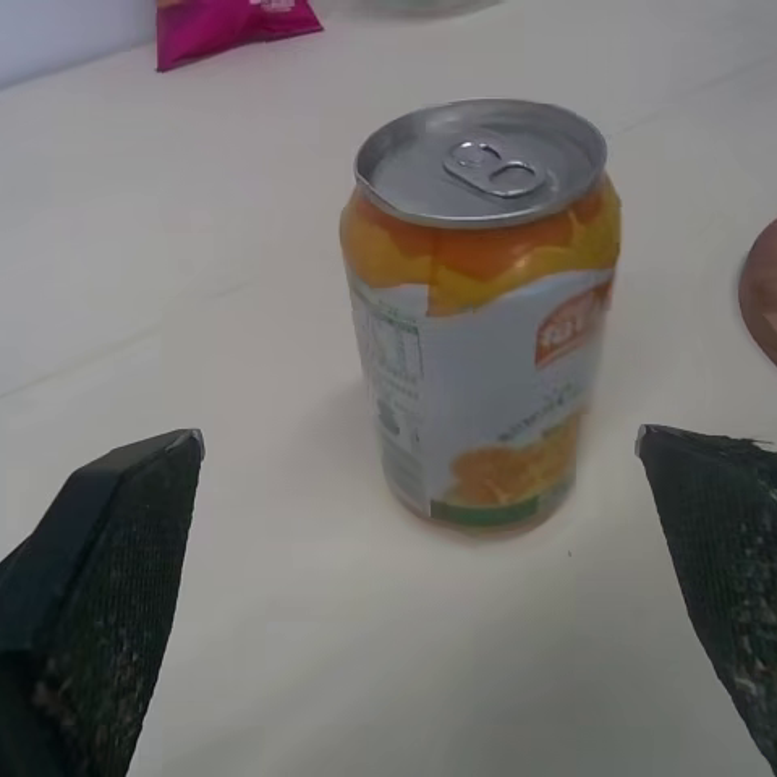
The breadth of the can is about 6 centimeters.
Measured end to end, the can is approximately 11 centimeters.
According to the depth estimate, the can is 13 centimeters from the camera.
